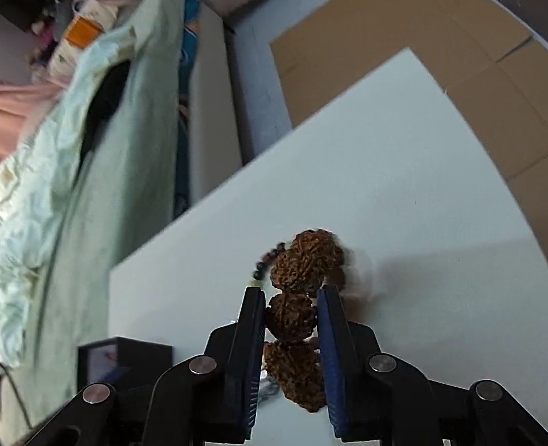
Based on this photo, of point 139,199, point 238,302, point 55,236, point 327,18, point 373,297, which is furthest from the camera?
point 327,18

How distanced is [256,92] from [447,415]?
47.60 inches

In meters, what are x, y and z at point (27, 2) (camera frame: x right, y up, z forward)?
(-1.507, 1.289, 1.402)

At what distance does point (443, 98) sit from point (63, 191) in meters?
0.82

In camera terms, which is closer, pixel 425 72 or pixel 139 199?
pixel 425 72

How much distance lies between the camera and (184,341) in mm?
295

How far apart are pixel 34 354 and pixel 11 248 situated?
33.7 centimetres

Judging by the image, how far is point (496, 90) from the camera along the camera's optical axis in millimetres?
585

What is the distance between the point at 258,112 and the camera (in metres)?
1.11

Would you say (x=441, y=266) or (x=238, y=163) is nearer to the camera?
(x=441, y=266)

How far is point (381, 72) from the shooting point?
0.24 m

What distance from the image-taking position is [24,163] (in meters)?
1.20

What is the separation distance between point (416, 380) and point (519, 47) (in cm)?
81.7

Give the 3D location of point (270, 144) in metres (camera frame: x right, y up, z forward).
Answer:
(-0.011, 0.230, 1.015)

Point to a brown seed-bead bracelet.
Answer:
(295,316)

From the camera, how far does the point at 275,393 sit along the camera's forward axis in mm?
215

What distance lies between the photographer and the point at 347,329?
9.1 centimetres

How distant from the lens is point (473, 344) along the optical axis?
0.14 metres
